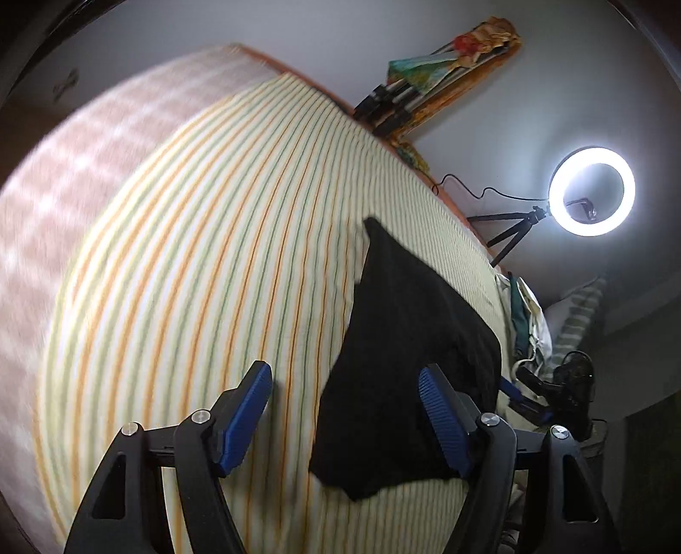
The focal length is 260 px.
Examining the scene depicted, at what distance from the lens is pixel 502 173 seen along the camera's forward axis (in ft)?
1.532

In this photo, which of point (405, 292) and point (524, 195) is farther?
point (524, 195)

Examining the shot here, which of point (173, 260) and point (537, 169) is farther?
point (537, 169)

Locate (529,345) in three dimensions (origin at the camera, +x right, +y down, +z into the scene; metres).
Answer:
(0.377, 0.130, 0.415)

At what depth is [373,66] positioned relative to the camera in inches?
13.45

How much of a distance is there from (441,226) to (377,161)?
0.153m

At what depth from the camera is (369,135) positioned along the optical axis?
363mm

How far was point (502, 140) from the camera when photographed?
407 millimetres

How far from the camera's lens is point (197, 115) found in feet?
0.558

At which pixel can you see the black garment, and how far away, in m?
[409, 358], 0.187 m

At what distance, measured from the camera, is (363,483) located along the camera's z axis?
128 millimetres

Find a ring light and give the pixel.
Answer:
(593, 189)

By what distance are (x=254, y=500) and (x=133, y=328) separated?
0.104 meters

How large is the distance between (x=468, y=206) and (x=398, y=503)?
60.4 cm

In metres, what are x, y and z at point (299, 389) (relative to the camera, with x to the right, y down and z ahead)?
(-0.024, 0.064, 0.140)

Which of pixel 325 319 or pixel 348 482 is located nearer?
pixel 348 482

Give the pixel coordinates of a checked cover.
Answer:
(61, 177)

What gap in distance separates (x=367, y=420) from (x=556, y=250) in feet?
2.782

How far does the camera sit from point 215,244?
0.142 m

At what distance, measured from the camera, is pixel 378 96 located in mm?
349
